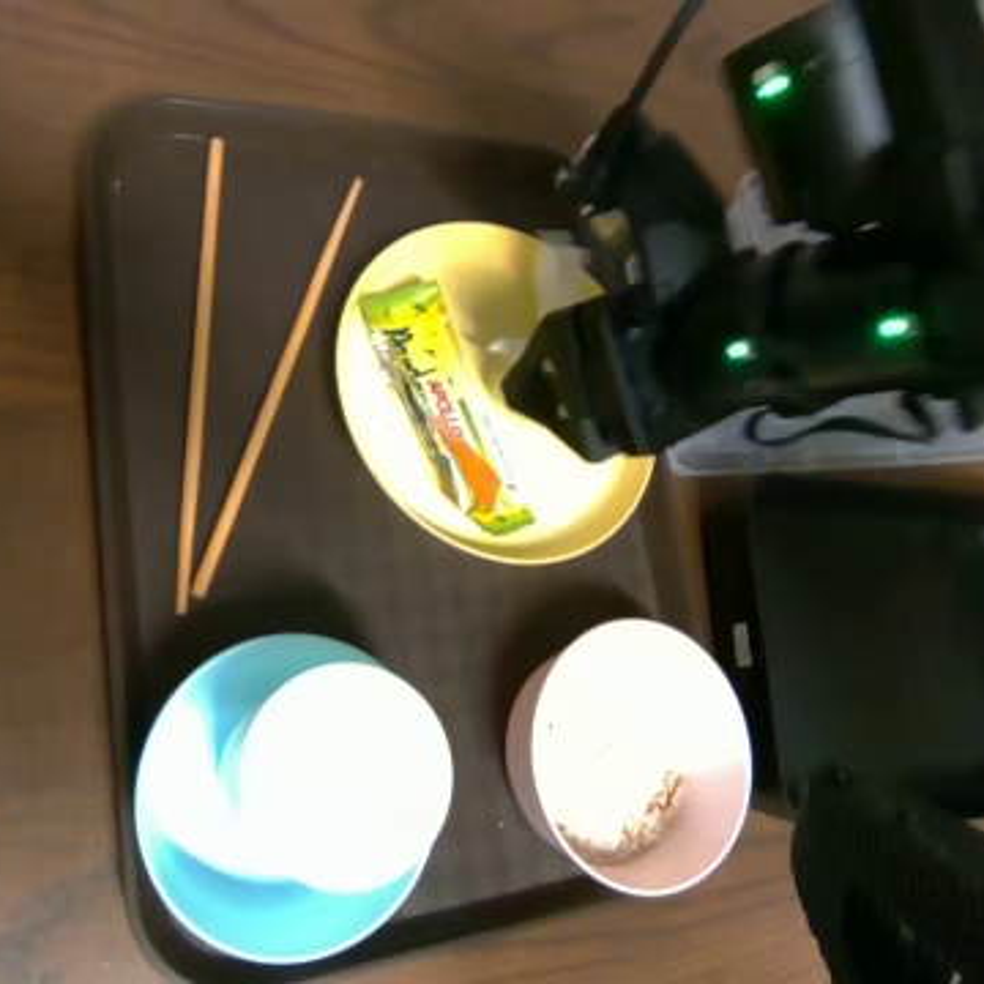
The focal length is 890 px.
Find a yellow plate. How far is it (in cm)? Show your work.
Pixel: (509, 277)
Edges: (434, 229), (535, 561)
Span in the image = sqrt((535 - 434)^2 + (561 - 229)^2) = 347 px
Actual span: about 18.3 cm
Depth = focal length * actual span / span in the image = 890 * 18.3 / 347 = 46.9 cm
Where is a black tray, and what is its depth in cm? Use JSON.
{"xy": [337, 572], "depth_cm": 41.9}
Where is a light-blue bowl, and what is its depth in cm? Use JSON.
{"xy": [258, 917], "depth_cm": 34.5}
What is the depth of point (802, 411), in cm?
32.0
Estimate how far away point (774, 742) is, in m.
0.443
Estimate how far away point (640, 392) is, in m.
0.353
